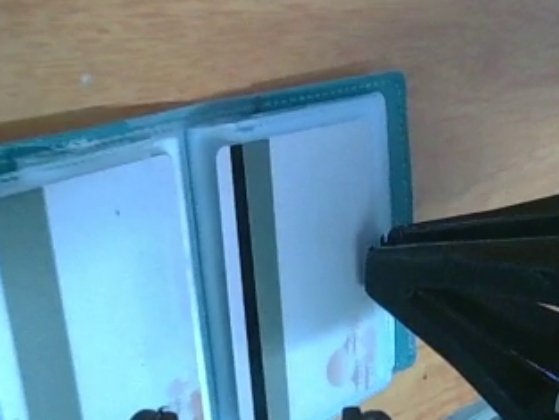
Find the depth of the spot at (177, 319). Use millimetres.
About 176 millimetres from the camera.

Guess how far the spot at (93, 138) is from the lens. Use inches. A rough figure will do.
Around 6 inches.

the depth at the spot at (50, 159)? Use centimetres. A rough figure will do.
15 centimetres from the camera.

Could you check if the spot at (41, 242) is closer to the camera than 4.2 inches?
No.

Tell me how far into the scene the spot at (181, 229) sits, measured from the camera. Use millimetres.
That's 173 millimetres.

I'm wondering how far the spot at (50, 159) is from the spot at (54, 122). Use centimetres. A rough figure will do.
Roughly 1 centimetre.

